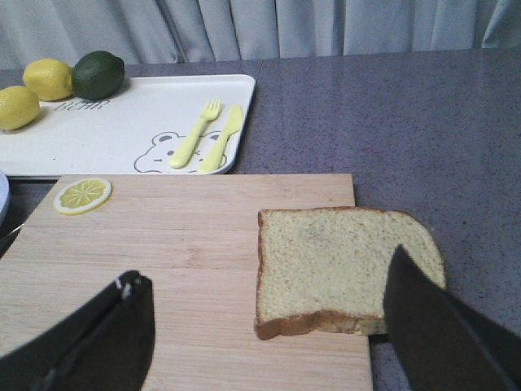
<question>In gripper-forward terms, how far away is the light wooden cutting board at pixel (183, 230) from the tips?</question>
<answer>242 mm</answer>
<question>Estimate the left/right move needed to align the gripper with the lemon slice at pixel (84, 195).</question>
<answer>left by 189 mm</answer>
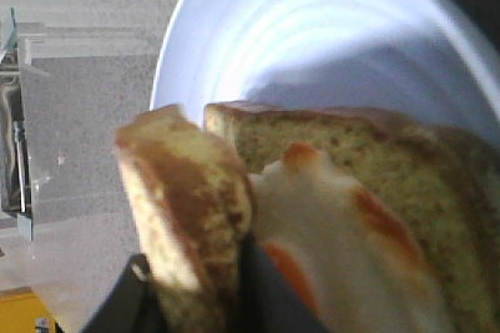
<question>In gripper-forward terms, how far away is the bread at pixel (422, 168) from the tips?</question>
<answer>21 mm</answer>
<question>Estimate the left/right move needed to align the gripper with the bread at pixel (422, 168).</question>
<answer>right by 46 mm</answer>
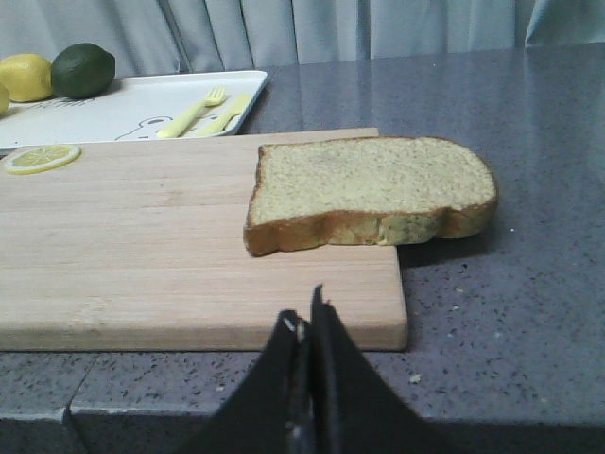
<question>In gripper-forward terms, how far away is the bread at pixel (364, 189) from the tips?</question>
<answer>157 mm</answer>
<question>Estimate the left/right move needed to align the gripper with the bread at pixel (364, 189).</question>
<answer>right by 33 mm</answer>
